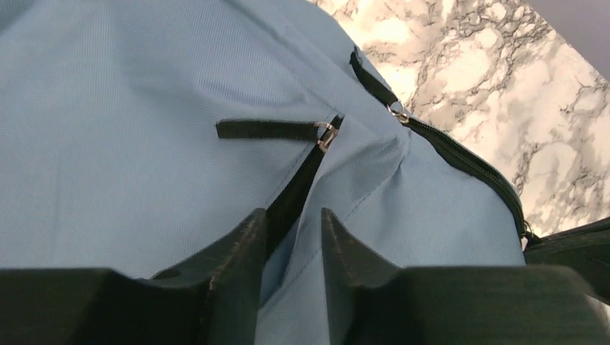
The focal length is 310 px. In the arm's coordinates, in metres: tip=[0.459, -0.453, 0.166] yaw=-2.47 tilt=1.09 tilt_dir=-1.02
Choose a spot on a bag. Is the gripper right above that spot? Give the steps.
Bag: at (136, 77)
Going straight down, the gripper lands at: (283, 219)
Error right in the picture: about -0.097 m
Error up in the picture: about 0.099 m
Picture right, in the arm's axes = (cos(yaw), sin(yaw)) = (cos(-2.47), sin(-2.47)) = (-0.783, -0.622)
Picture up, in the arm's axes = (-sin(yaw), cos(yaw)) = (0.622, -0.783)
Move = error right * picture right + error up * picture up = -0.097 * (-0.783, -0.622) + 0.099 * (0.622, -0.783) = (0.138, -0.017) m
Target = tip + move = (0.459, -0.453) + (0.138, -0.017) = (0.597, -0.470) m
Length of the move = sqrt(0.138^2 + (-0.017)^2) = 0.139 m
Lined up (within 0.02 m)? 0.139 >= 0.02, so no
